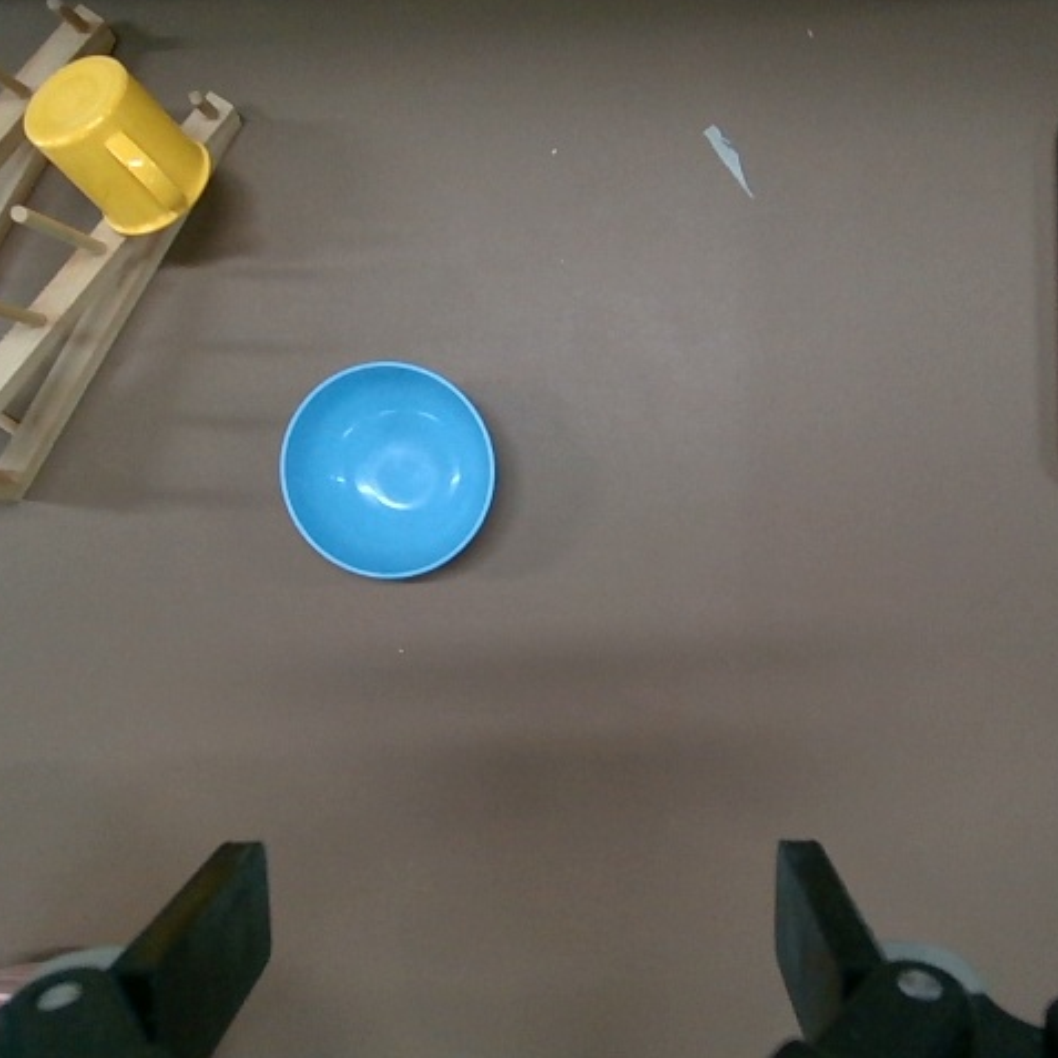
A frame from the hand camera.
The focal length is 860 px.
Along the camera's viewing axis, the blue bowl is 57cm out.
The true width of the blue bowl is 13cm.
